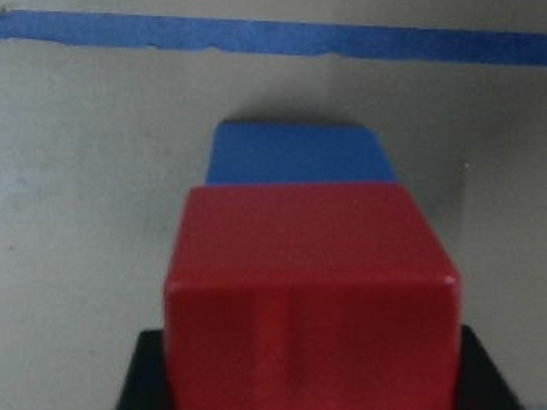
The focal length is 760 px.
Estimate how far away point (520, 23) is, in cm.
22.1
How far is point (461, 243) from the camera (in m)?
0.241
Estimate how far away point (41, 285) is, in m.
0.246
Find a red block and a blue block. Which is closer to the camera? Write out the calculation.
Red block: at (308, 332), depth ≈ 12.9 cm
Blue block: at (301, 152), depth ≈ 20.7 cm
Comparison: 12.9 < 20.7
Closer: red block
